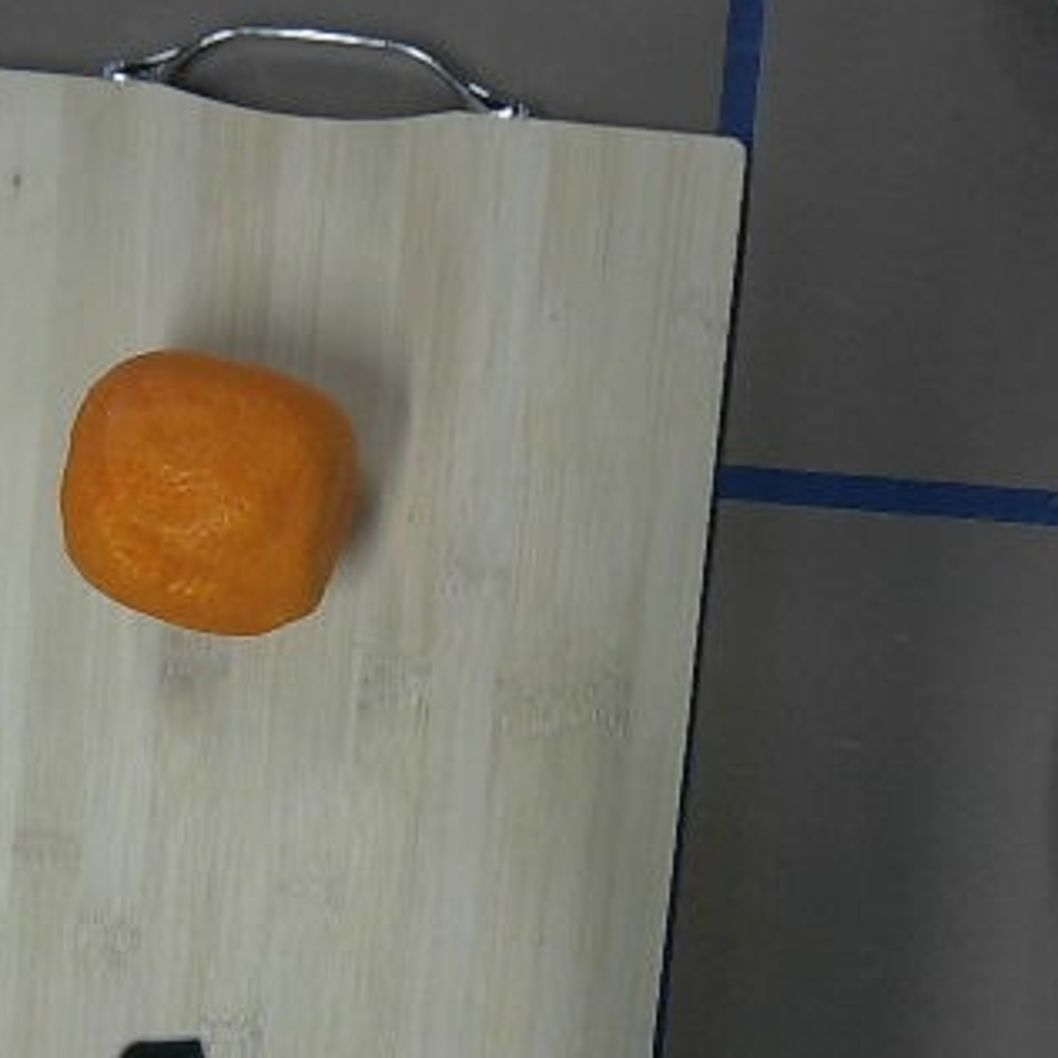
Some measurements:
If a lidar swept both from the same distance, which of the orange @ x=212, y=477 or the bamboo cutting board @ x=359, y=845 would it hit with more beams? the bamboo cutting board
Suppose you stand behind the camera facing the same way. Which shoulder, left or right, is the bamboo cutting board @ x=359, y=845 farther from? right
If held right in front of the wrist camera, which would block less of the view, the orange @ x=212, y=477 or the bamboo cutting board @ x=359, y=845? the orange
